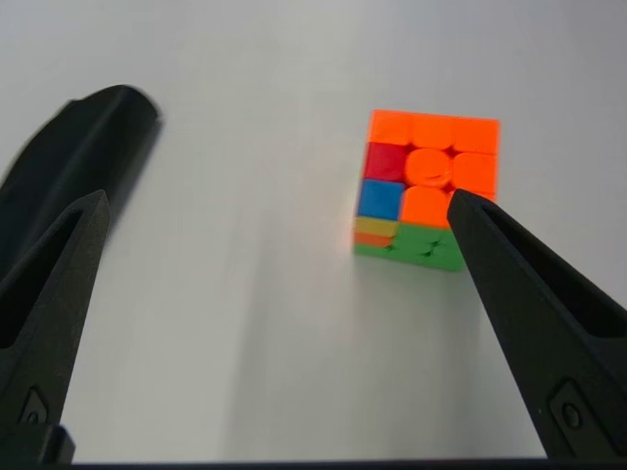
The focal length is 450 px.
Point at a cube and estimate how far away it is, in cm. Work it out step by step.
Position in the image: (431, 151)
Endpoints: (415, 263), (440, 115)
Size in pixels = sqrt((440 - 415)^2 + (263 - 115)^2) = 150 px
Actual size ≈ 7.3 cm
Distance = focal length * actual size / size in pixels = 450 * 7.3 / 150 = 21.9 cm
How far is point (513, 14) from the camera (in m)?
0.28
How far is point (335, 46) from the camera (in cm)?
29.6
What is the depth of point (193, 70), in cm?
31.5
